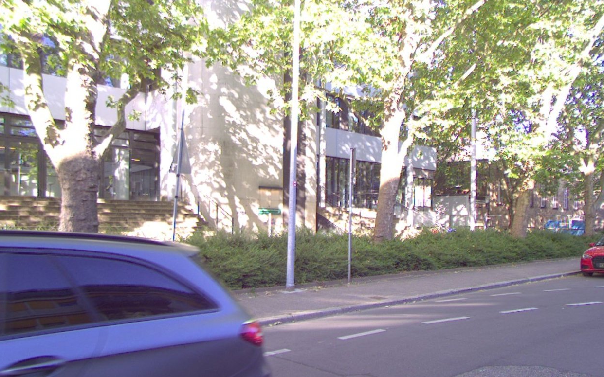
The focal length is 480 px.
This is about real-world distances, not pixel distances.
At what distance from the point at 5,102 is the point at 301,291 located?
770 cm

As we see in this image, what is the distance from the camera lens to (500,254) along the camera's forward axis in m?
17.4

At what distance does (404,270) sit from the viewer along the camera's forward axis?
13555mm

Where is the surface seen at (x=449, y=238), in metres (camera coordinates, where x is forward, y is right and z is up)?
(16.20, 4.90, -1.62)

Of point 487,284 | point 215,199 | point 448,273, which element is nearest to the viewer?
point 487,284

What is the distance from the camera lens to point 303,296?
31.8ft

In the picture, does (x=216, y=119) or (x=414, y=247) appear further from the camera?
(x=216, y=119)

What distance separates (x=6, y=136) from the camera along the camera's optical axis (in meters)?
18.4

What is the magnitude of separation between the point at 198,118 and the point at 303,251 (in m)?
9.37

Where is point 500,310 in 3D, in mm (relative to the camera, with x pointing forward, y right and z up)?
(8759, 3575, -2117)

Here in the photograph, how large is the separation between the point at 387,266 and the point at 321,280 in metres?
2.63

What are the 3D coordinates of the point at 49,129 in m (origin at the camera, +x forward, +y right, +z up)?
(8.49, -4.50, 1.01)

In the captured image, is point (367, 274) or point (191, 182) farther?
point (191, 182)

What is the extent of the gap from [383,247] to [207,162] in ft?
28.2

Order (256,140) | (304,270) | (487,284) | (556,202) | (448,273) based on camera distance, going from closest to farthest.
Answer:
1. (304,270)
2. (487,284)
3. (448,273)
4. (256,140)
5. (556,202)

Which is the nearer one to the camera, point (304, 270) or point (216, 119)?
point (304, 270)

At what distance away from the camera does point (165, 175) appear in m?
20.4

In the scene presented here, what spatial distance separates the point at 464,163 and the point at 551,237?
29264 millimetres

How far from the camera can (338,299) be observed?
9460mm

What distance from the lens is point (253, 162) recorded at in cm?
2011

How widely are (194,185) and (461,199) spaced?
3337cm

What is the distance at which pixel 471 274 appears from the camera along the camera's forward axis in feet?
46.6

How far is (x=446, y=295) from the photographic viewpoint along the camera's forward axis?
1102cm
